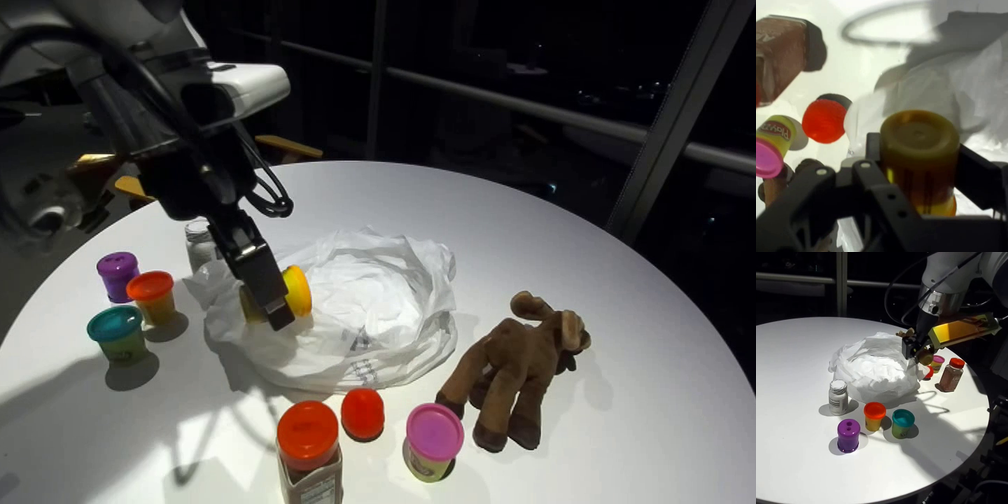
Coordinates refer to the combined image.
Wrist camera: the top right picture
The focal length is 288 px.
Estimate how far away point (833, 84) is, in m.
0.287
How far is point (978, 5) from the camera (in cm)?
21.7
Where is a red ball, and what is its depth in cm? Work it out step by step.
Position in the image: (823, 121)
Opposite edges: (821, 142), (825, 99)
Size in pixels = √((825 − 821)² + (142 − 99)²) = 43 px
Physical size ≈ 4.1 cm
Distance = focal length × physical size / size in pixels = 288 × 4.1 / 43 = 27.5 cm
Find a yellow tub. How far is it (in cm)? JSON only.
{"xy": [921, 134], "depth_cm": 15.2}
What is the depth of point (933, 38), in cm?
23.9
